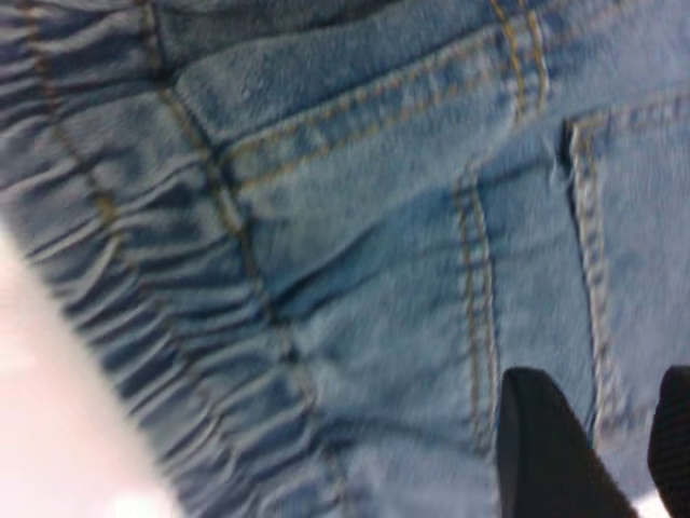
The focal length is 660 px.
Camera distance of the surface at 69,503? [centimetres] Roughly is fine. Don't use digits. fifteen centimetres
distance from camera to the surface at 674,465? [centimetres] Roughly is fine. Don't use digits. ten centimetres
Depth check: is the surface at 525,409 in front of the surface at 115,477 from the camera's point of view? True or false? true
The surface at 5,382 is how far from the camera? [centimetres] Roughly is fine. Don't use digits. fourteen centimetres
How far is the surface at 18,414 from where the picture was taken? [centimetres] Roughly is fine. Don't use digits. fourteen centimetres
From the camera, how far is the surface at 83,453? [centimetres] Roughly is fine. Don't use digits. fifteen centimetres
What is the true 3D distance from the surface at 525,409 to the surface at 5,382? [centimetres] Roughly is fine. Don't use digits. eleven centimetres
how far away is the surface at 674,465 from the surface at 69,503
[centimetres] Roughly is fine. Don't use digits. twelve centimetres
